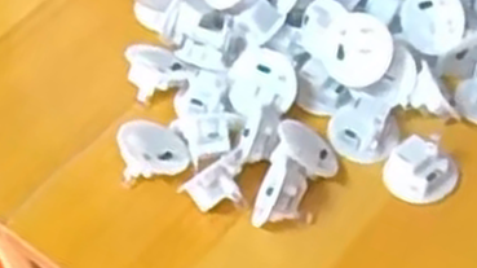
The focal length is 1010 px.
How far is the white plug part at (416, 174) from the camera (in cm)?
45.4
